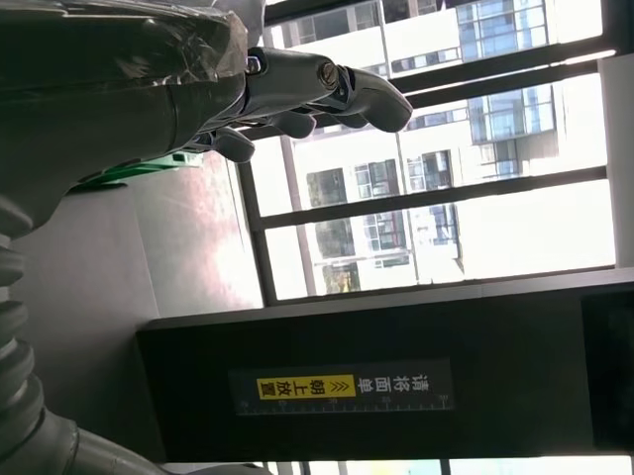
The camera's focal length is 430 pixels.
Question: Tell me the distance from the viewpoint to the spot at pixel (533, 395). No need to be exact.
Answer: Roughly 0.35 metres

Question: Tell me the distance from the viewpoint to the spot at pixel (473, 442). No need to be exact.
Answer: Roughly 0.36 metres

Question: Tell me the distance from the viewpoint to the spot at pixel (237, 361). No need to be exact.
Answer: Roughly 0.40 metres

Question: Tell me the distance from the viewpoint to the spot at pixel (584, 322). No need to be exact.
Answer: Roughly 0.33 metres

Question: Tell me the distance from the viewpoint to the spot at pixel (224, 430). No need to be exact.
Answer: Roughly 0.41 metres

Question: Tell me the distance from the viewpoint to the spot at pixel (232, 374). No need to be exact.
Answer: Roughly 0.40 metres

